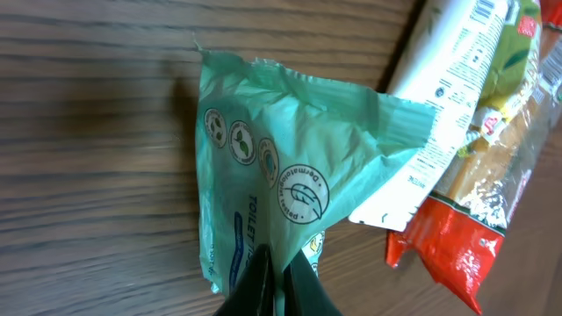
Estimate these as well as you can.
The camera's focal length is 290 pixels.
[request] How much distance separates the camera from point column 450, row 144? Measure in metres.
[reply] 0.198 metres
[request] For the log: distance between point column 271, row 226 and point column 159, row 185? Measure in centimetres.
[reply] 8.4 centimetres
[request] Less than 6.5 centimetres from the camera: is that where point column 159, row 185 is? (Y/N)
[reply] N
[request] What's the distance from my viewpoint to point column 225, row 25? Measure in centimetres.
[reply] 14.5 centimetres
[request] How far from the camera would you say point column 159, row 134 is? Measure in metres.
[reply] 0.138 metres
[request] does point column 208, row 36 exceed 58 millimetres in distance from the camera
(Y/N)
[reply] Y
